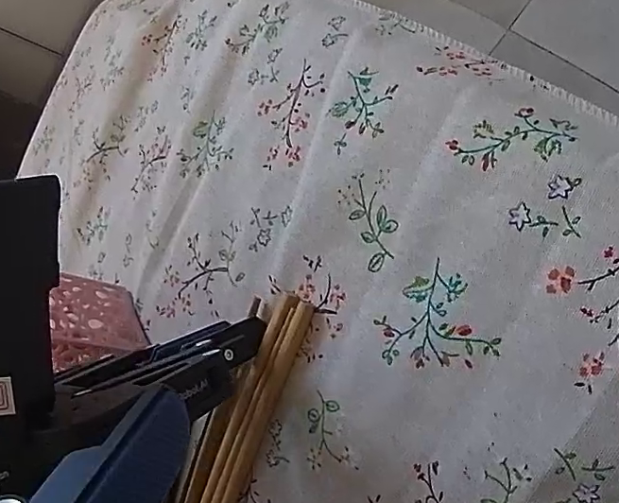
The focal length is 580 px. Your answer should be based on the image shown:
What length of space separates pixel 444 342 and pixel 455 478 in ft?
0.175

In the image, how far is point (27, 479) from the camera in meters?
0.161

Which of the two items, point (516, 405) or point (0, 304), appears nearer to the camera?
point (0, 304)

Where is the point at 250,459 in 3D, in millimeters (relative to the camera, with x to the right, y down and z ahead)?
(-33, 106, 286)

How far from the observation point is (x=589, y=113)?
0.704 feet

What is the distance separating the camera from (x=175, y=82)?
42.4 centimetres

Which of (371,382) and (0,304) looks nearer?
(0,304)

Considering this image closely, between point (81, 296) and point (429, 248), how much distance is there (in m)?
0.244

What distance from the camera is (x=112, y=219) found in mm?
443

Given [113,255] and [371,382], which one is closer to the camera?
[371,382]

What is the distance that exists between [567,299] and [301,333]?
5.11 inches

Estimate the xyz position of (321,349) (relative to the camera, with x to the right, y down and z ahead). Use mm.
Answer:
(5, 45, 268)

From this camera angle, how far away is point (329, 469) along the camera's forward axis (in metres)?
0.247

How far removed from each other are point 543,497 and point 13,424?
17.8 cm

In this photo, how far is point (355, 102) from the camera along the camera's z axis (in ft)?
0.913

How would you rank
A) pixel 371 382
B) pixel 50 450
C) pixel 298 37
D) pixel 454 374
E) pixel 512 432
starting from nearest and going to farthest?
1. pixel 50 450
2. pixel 512 432
3. pixel 454 374
4. pixel 371 382
5. pixel 298 37

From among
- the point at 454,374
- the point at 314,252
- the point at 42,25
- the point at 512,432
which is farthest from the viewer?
the point at 42,25

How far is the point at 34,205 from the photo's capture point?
19.0 centimetres

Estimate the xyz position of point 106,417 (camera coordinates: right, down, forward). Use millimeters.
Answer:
(-68, 54, 178)

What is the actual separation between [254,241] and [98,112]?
10.54 inches

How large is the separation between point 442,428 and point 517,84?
0.150 meters

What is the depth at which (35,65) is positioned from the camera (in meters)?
1.229

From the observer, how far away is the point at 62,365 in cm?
33.0
